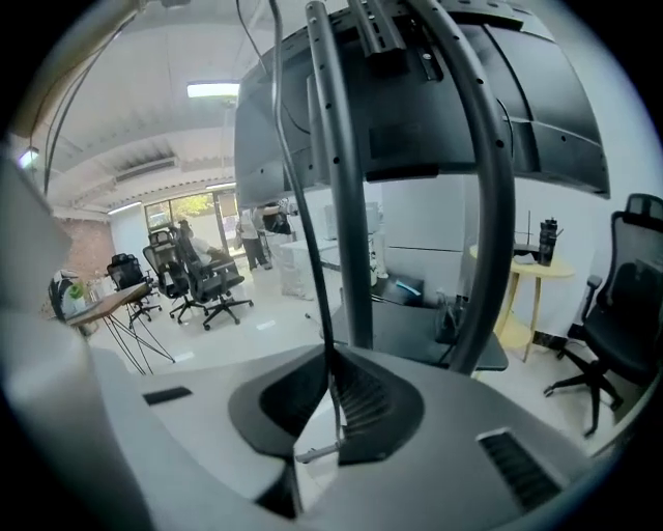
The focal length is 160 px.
(1) Compare the depth of the surface at (186, 277) and the surface at (420, 275); which is closer to the camera?
Solution: the surface at (420, 275)
(2) Between the surface at (271, 303) and the surface at (373, 133), which is at greater depth?
Solution: the surface at (271, 303)
(3) Tell me the distance between the camera and the surface at (198, 227).
Solution: 153in
(4) If you measured straight from the surface at (405, 341) to the surface at (271, 303) with a ruler, what would you get?
Solution: 73in
(5) Please verify whether the lens is less than 20in from the surface at (405, 341). True or false?
Solution: true
(6) For this image, determine the depth of the surface at (443, 182).
Solution: 30in
